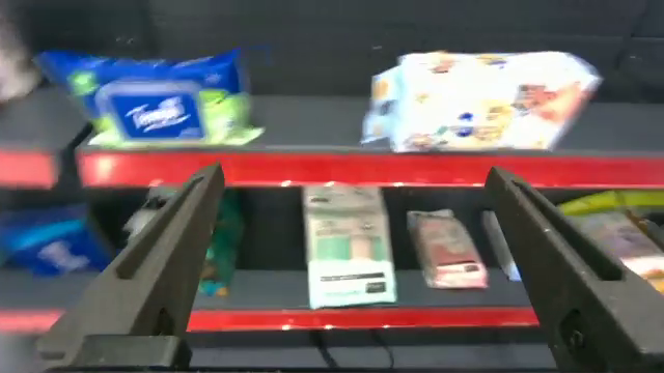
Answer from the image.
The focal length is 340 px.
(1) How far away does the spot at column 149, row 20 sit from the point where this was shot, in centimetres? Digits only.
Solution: 58.8
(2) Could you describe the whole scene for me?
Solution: Various packaged goods sit on dark shelves with shiny red edges. Soft-looking packs are on the upper level, with several smaller packages below. Two dark gripper fingers reach into the view from the left and right.
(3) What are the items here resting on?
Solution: Dark shelves with red front edges
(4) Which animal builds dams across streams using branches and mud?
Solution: The beaver
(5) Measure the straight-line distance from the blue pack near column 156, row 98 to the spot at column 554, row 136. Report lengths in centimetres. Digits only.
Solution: 45.8
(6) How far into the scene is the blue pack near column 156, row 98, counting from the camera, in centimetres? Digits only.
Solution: 36.0
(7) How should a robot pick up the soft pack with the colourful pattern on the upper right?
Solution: Grip it gently around its middle so the soft packaging isn't crushed or torn.
